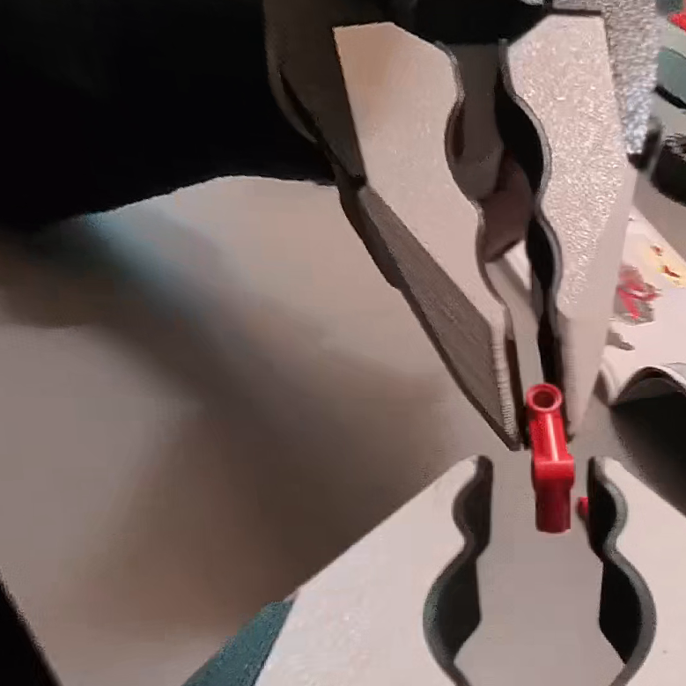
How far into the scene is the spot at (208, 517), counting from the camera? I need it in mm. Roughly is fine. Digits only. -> 258
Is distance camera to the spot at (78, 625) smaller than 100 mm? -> nope
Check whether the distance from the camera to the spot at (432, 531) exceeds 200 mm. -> nope
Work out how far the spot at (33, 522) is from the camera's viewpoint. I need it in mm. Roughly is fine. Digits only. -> 253
